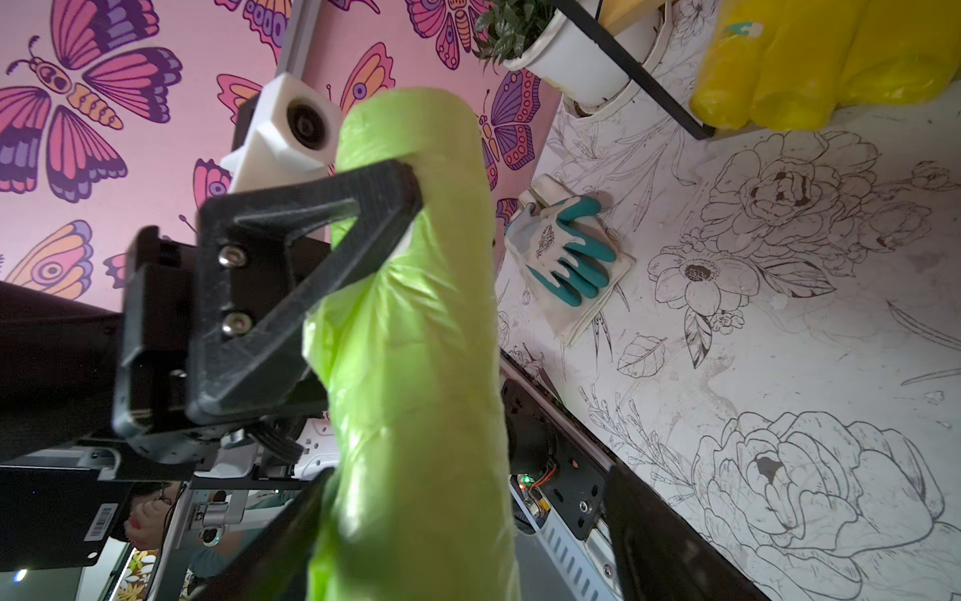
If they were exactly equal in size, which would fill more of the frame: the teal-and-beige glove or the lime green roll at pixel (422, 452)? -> the lime green roll
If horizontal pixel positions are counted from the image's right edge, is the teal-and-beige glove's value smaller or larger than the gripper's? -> smaller
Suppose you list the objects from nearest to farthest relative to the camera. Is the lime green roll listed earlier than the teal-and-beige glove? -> yes
